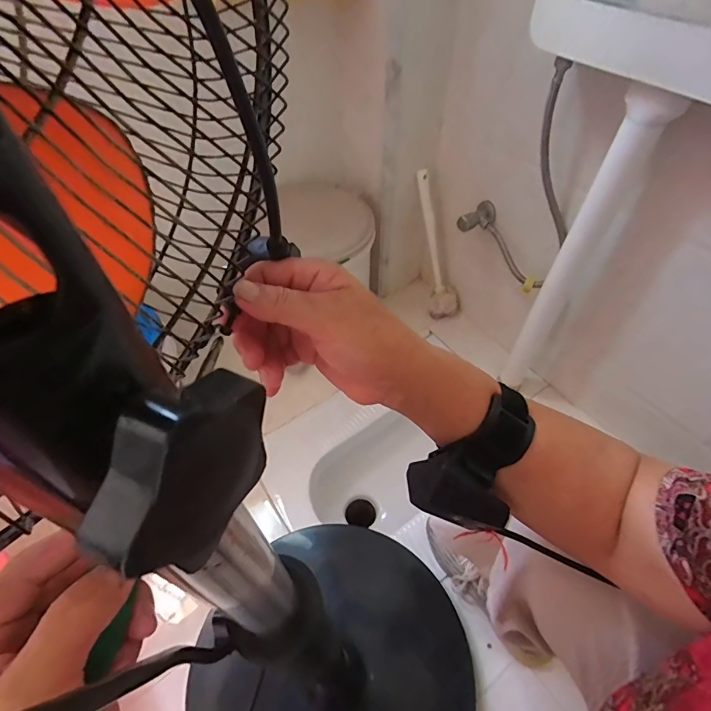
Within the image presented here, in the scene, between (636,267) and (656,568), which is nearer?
(656,568)

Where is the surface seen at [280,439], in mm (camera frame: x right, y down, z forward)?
(-158, 176, 879)

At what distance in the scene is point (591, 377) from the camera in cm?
86.3

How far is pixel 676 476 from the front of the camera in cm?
26.8

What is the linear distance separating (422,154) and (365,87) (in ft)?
0.570

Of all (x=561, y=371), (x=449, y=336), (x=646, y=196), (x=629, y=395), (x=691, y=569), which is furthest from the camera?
(x=449, y=336)

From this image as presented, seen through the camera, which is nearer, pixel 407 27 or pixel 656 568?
pixel 656 568

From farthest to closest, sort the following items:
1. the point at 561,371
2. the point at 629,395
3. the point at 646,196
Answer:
the point at 561,371, the point at 629,395, the point at 646,196

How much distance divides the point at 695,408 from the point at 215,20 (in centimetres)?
88.0

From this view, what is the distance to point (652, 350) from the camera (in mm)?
749

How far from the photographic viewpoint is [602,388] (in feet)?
2.791

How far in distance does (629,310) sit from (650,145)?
0.293 meters

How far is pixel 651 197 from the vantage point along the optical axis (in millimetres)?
596

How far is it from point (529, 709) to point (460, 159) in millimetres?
946

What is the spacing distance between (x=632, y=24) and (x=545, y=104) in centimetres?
17.3

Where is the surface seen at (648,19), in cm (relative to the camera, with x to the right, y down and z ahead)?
(31.4, -36.0, 44.9)

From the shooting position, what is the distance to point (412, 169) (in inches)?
34.94

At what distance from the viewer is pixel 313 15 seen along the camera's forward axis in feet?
2.410

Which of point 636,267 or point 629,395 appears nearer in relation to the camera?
point 636,267

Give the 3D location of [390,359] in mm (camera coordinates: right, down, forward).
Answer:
(20, 2, 237)

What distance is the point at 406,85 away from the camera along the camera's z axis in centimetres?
75.2

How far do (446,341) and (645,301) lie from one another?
434mm

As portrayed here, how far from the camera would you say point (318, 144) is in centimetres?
89.4
